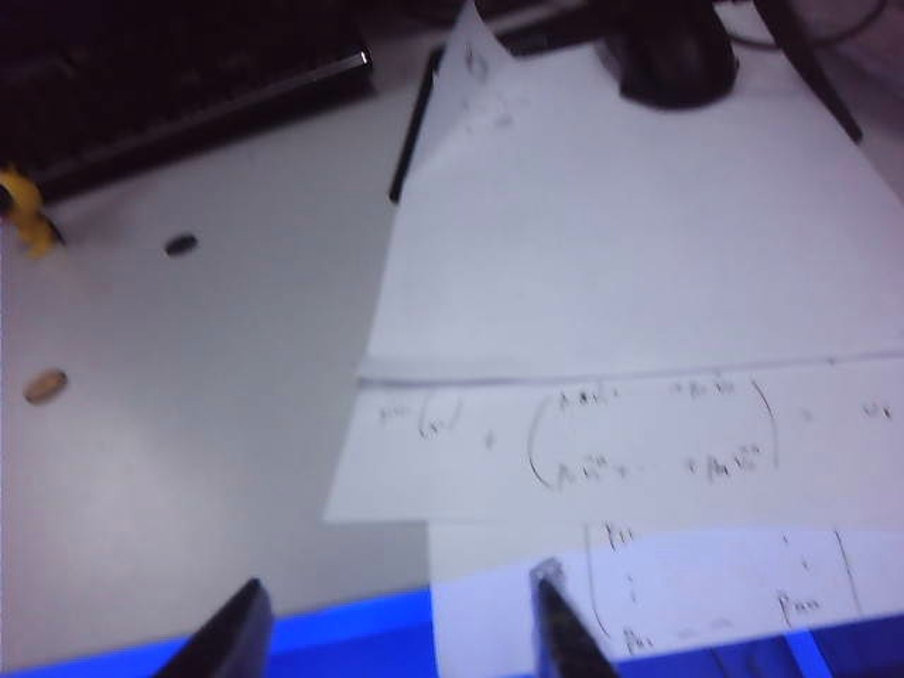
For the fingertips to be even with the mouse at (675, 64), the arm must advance 34.6 cm.
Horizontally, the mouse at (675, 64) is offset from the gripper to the right.
